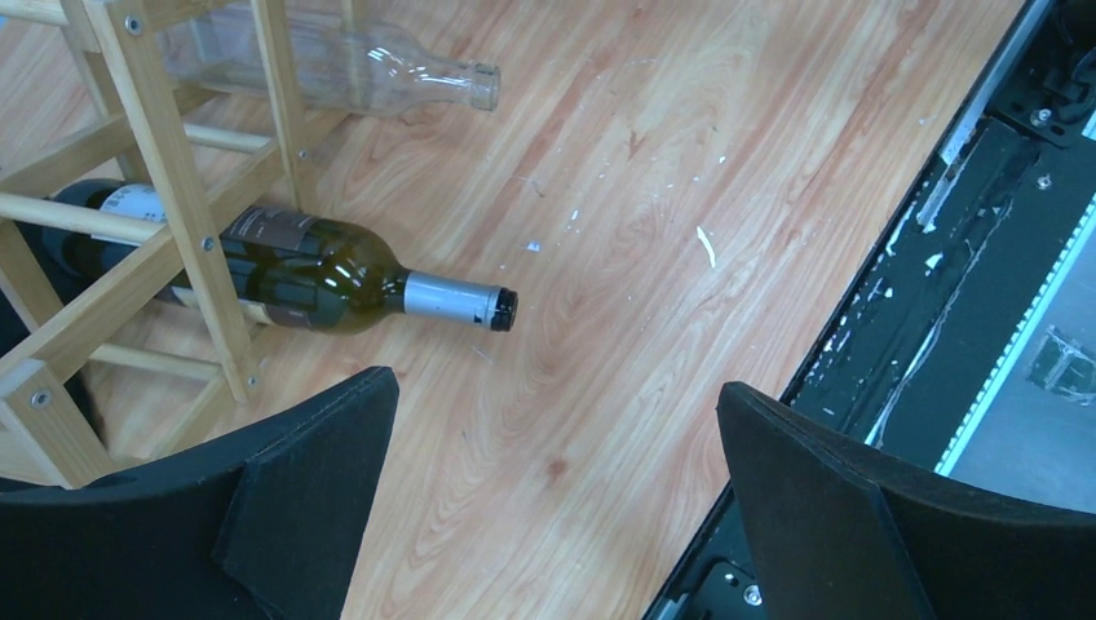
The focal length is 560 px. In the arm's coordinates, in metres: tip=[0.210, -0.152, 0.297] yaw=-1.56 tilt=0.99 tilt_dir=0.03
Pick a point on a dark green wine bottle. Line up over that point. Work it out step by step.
Dark green wine bottle: pixel (323, 265)
Spot straight below the gripper: (573, 381)
Error right in the image ≈ -0.148 m
Error up in the image ≈ 0.067 m
Image right, in the arm's axes = (cos(yaw), sin(yaw)) = (cos(-1.56), sin(-1.56)) = (0.011, -1.000)
Image up, in the arm's axes = (-sin(yaw), cos(yaw)) = (1.000, 0.011)
Move = error right × image right + error up × image up = -0.148 × (0.011, -1.000) + 0.067 × (1.000, 0.011) = (0.065, 0.149) m
Target = tip + move = (0.210, -0.152) + (0.065, 0.149) = (0.275, -0.003) m
Distance to move = √(0.065² + 0.149²) = 0.163 m
Lined up before the move (within 0.02 m)? 0.163 ≥ 0.02, so no
